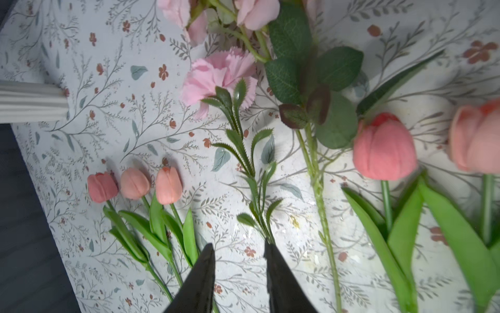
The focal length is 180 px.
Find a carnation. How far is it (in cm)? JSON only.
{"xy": [219, 76], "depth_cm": 13.8}
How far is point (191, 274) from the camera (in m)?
0.07
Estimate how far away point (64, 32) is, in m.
0.29
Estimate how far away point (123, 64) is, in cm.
24.8
